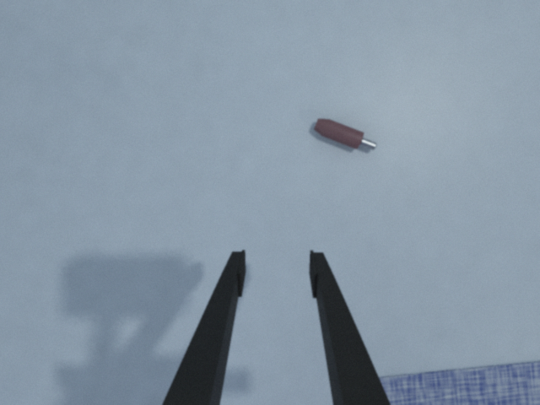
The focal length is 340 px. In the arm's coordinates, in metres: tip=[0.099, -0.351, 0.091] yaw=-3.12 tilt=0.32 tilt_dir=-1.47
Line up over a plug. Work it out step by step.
Plug: at (342, 134)
Spot straight below the gripper: (281, 230)
Offset right in the picture ≈ 0.040 m
Offset up in the picture ≈ 0.064 m
Picture right, in the arm's axes = (cos(yaw), sin(yaw)) = (cos(-3.12), sin(-3.12)) = (-1.000, -0.022)
Picture up, in the arm's axes = (-sin(yaw), cos(yaw)) = (0.022, -1.000)
Move = offset right × picture right + offset up × picture up = 0.040 × (-1.000, -0.022) + 0.064 × (0.022, -1.000) = (-0.039, -0.065) m
Goal = tip + move = (0.099, -0.351) + (-0.039, -0.065) = (0.060, -0.416) m
Length of the move = √((-0.039)² + (-0.065)²) = 0.076 m
Lined up before moving (within 0.02 m)? 0.076 ≥ 0.02, so no
